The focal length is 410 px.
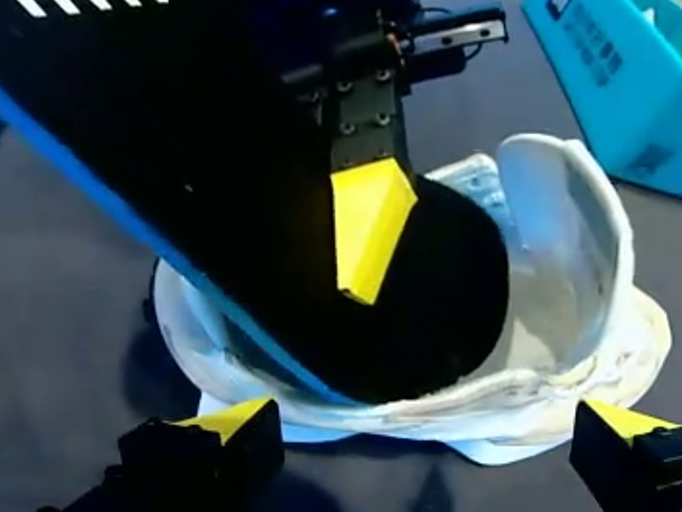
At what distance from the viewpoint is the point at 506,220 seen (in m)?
0.15

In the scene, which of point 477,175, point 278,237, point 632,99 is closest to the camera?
point 278,237

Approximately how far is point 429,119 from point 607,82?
0.20 metres

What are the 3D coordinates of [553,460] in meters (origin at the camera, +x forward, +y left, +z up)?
(0.202, -0.123, -0.127)

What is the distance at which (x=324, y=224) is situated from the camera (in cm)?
11.2

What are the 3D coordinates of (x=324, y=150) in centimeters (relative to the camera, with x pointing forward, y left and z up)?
(11.9, 0.6, 3.1)

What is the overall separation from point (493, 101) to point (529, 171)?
0.27 metres

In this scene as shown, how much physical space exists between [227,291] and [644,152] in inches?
15.23

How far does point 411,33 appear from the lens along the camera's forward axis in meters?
0.14

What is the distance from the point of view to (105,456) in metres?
0.18

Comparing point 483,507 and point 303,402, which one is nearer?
point 303,402

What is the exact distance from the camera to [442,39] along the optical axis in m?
0.14

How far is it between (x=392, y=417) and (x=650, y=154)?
358 millimetres

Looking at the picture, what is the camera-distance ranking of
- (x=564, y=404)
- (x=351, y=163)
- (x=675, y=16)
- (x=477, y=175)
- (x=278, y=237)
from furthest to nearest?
1. (x=675, y=16)
2. (x=564, y=404)
3. (x=477, y=175)
4. (x=351, y=163)
5. (x=278, y=237)

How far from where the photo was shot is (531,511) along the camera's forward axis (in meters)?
0.19

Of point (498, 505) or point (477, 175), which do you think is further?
point (498, 505)

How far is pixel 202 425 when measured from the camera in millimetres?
87

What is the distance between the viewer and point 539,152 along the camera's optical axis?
115 millimetres

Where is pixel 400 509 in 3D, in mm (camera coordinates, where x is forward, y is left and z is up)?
(184, -25, -133)

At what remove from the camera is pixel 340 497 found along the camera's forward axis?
0.18m

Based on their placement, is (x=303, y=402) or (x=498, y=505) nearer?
(x=303, y=402)

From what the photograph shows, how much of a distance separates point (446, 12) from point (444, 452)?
0.704 feet
